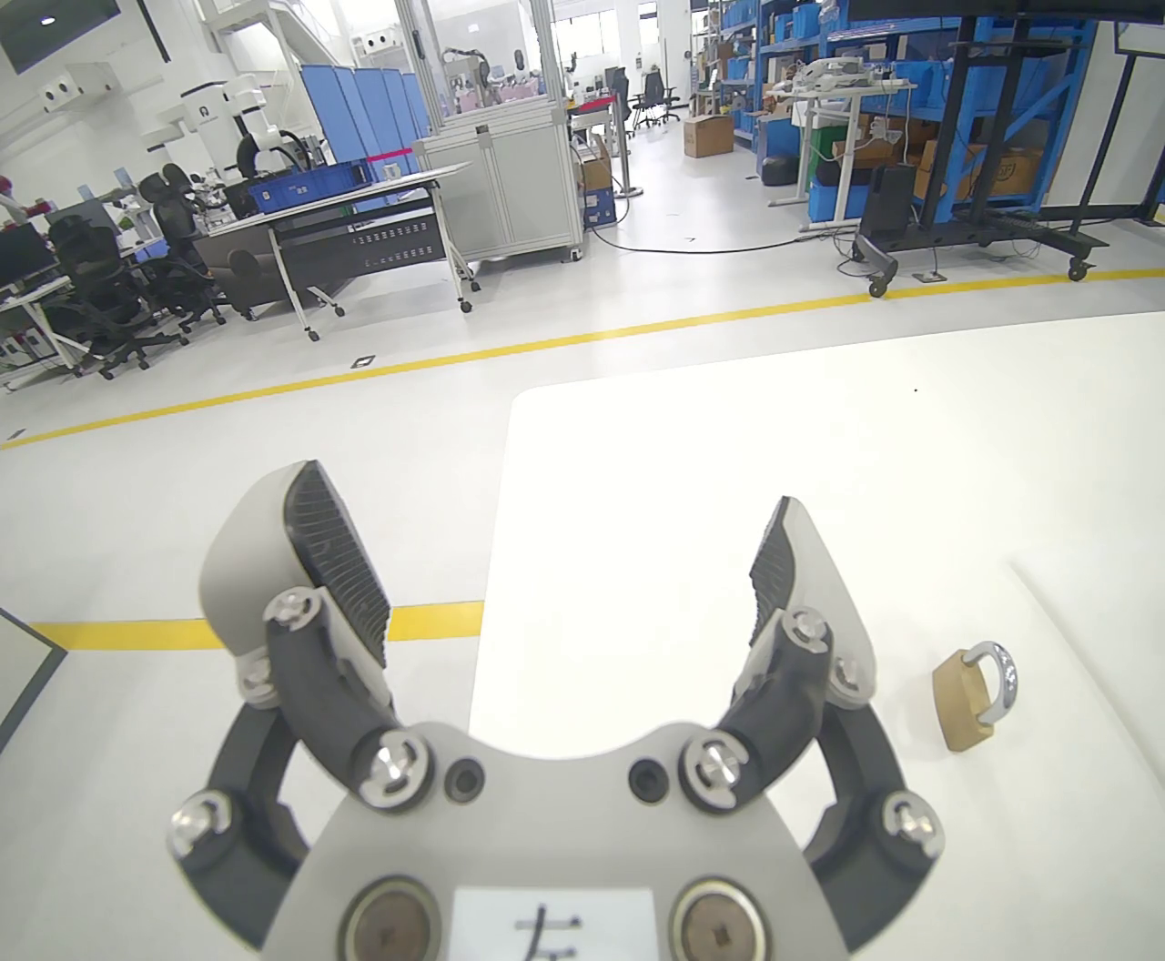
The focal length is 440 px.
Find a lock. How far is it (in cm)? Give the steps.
Position in the image: (973, 700)
Edges: (960, 650), (991, 734)
Span in pixels = sqrt((991 - 960)^2 + (734 - 650)^2) = 90 px
Physical span ≈ 4.3 cm
Distance from the camera = focal length * physical span / span in pixels = 440 * 4.3 / 90 = 21.0 cm
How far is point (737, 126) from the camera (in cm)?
538.3
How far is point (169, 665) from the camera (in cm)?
117.5
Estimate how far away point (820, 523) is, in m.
0.33
